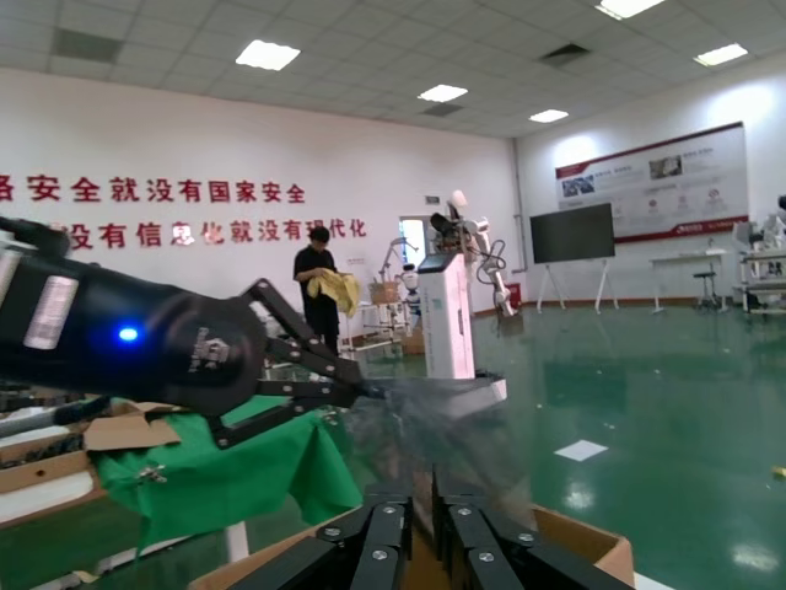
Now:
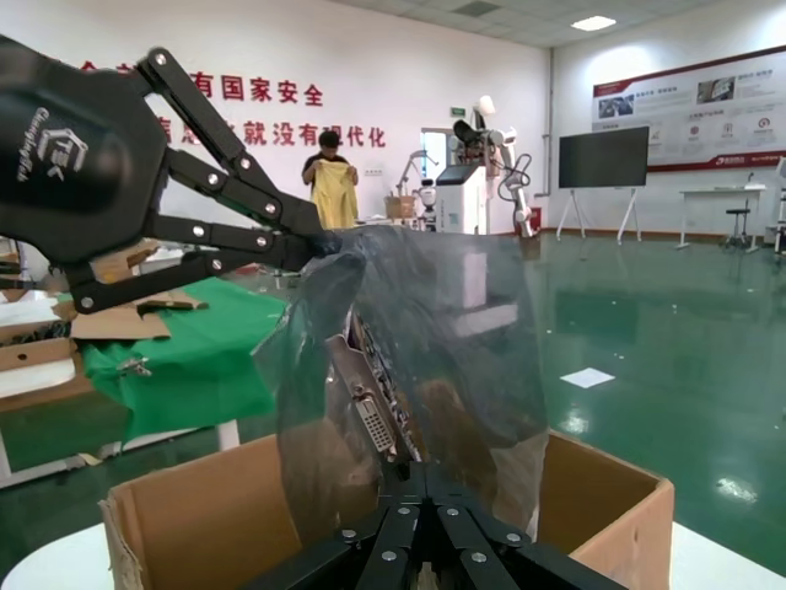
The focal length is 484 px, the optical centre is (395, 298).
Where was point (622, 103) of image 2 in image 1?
[583, 183]
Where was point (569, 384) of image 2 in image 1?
[563, 458]
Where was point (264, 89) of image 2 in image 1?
[249, 191]
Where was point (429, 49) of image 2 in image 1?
[401, 147]
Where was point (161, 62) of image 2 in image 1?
[263, 286]
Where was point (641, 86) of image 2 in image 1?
[598, 167]
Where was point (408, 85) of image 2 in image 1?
[384, 179]
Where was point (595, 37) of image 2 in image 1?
[551, 127]
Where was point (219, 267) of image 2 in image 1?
[300, 411]
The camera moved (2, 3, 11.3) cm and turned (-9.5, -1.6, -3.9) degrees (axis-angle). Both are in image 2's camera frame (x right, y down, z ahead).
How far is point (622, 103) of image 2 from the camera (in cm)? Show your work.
In image 1: (583, 183)
Lens distortion: small
Without the rotation = (583, 183) rotated by (9.5, 1.6, 3.9) degrees = (620, 107)
Shift in y = 107 − 103 = 4 px, too small to triangulate
Depth by eye ≈ 633.6 cm
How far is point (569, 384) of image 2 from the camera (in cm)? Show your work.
In image 1: (563, 458)
Lens distortion: small
Without the rotation = (563, 458) rotated by (9.5, 1.6, 3.9) degrees = (563, 385)
Shift in x = 563 − 569 = -6 px, too small to triangulate
Depth by eye ≈ 259.8 cm
